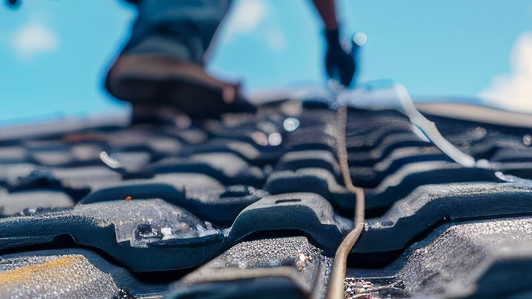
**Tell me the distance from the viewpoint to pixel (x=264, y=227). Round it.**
Approximately 0.5m.

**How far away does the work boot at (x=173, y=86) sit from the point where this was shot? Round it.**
Approximately 1.3m.

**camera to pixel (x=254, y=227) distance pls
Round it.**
Approximately 0.5m.

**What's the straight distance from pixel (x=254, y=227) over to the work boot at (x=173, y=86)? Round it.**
Approximately 0.8m.

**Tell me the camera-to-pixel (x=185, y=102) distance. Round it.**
Approximately 1.3m.

